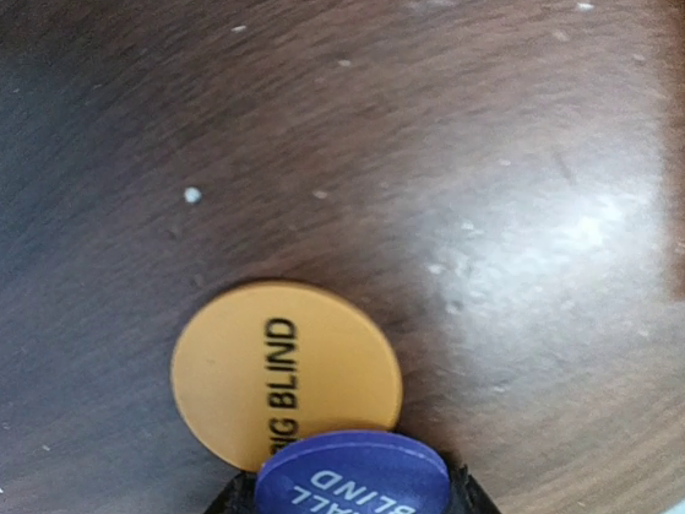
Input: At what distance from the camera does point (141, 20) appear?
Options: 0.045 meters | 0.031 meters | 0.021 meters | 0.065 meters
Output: 0.065 meters
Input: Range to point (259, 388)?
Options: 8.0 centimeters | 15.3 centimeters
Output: 8.0 centimeters
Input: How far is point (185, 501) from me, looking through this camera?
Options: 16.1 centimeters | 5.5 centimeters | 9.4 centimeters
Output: 9.4 centimeters
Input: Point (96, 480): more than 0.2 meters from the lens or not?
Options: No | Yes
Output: No
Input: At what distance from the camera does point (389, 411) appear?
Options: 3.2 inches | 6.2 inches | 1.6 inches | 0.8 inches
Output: 3.2 inches
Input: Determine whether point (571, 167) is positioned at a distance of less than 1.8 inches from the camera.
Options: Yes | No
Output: No
